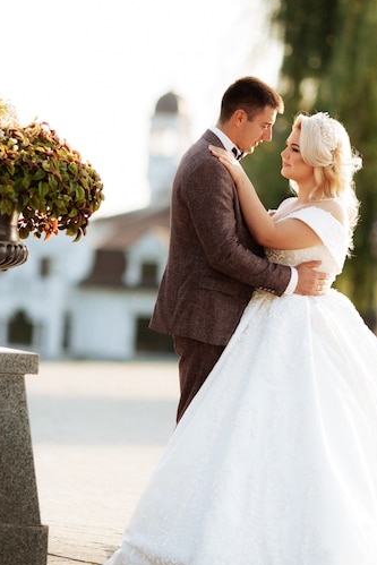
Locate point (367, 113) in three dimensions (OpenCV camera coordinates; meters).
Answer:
(3.03, -2.86, 37.45)

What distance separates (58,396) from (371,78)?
26.2 feet

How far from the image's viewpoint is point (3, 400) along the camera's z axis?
869cm

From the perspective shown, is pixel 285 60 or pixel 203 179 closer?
pixel 203 179

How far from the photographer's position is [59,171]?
28.8 feet

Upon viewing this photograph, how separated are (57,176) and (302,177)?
4.69ft

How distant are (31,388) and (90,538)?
25.7 meters

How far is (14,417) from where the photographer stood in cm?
872

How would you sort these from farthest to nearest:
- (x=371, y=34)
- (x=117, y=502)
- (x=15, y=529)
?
(x=371, y=34) → (x=117, y=502) → (x=15, y=529)

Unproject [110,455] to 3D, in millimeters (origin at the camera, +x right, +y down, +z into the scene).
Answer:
(-674, 1495, 19119)

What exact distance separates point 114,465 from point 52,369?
3850 centimetres

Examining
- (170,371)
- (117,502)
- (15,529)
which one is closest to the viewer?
(15,529)

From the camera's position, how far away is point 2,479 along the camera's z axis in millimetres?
8721

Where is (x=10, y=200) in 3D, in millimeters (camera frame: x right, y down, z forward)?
(-696, -319, 8664)

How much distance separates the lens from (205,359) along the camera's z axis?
945 centimetres

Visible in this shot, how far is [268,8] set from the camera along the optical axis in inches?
1481

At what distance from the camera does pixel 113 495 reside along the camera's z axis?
14345mm

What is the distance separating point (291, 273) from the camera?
9358 mm

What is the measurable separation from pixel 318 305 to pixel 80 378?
3769cm

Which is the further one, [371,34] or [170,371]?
[170,371]

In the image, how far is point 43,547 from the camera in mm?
8705

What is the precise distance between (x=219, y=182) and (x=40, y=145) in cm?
80

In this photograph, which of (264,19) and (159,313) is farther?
(264,19)
